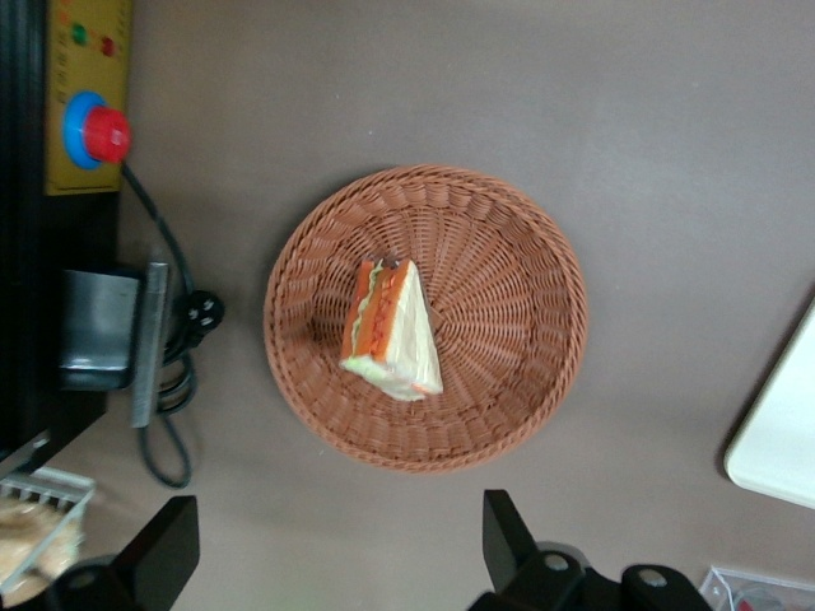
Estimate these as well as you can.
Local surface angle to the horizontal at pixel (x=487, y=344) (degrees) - 3 degrees
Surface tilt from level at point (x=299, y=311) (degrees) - 56 degrees
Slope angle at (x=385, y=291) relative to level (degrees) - 69 degrees
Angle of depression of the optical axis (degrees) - 76 degrees
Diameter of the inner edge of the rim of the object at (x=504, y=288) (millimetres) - 267 mm
